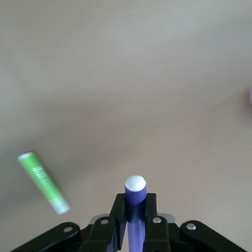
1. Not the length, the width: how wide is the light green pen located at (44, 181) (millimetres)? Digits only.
32
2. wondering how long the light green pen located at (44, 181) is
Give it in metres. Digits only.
0.136
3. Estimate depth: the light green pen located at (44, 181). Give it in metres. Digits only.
0.360
